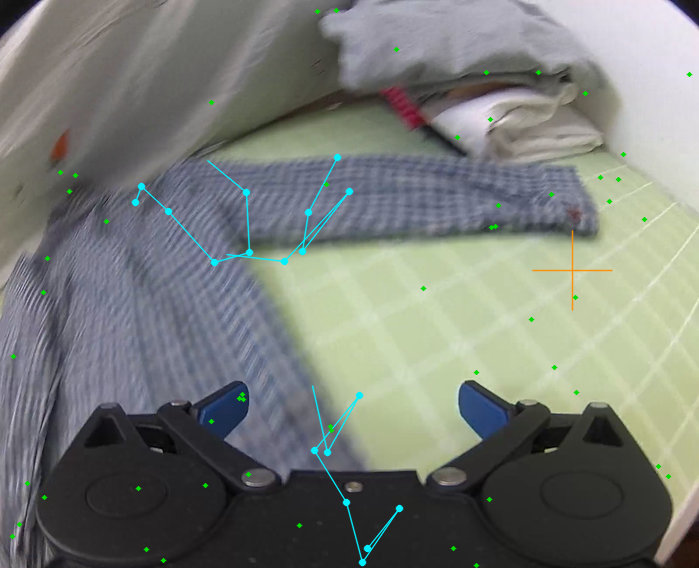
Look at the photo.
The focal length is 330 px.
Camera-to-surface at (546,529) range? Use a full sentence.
The surface at (546,529) appears at a camera distance of 37mm.
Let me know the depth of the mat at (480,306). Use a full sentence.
The camera sees the mat at (480,306) at a depth of 193mm.
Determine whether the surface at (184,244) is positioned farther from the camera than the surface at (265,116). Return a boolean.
false
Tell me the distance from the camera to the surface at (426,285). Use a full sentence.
The distance between the lens and the surface at (426,285) is 209mm.
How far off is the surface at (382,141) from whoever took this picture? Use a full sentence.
The depth of the surface at (382,141) is 367mm.
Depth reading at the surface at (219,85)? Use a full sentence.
The scene depth at the surface at (219,85) is 354mm.
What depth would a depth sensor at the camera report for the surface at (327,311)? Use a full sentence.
The distance from the camera to the surface at (327,311) is 207mm.
